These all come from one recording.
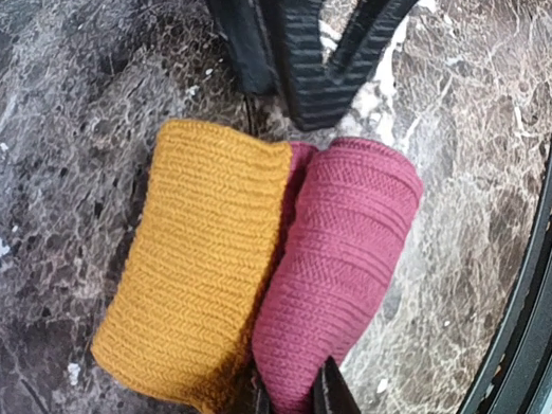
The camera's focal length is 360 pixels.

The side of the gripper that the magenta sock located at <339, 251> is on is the right.
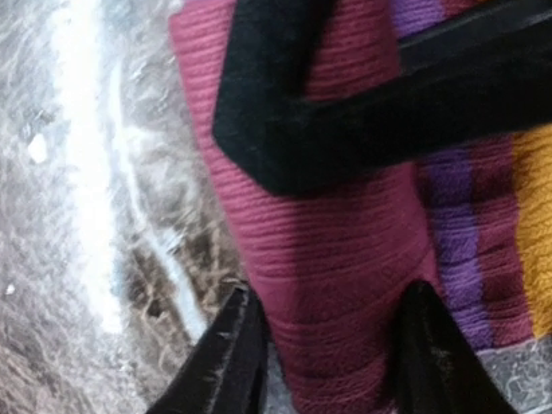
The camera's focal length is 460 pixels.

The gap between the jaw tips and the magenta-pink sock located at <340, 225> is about 2 cm.
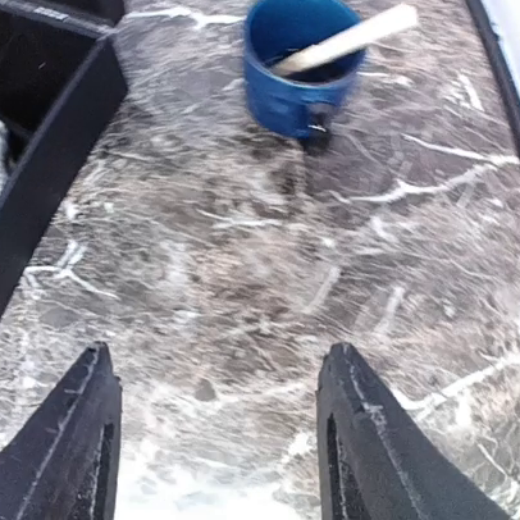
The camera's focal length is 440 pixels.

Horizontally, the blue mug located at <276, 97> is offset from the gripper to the right.
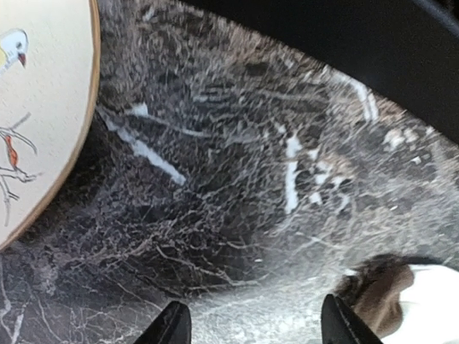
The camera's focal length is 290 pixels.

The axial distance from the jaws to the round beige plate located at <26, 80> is 6 cm.
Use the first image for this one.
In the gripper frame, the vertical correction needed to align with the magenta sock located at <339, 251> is 3 cm up.
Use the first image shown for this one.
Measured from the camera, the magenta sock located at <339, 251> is 8 cm away.
